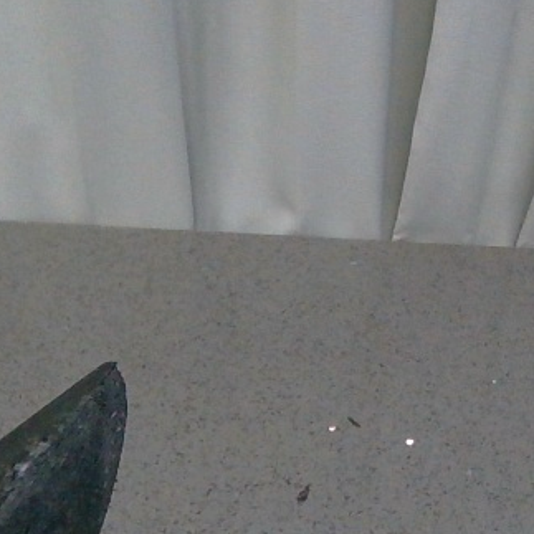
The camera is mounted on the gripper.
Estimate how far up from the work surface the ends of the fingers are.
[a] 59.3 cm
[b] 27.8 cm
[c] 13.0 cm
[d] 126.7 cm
b
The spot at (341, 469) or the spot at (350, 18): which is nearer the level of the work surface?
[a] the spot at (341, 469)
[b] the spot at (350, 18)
a
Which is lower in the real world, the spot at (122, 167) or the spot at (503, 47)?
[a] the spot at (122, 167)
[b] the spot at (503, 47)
a
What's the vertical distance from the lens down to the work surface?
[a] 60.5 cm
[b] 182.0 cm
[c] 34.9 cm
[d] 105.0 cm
c
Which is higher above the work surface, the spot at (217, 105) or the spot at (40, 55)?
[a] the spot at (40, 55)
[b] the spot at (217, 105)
a
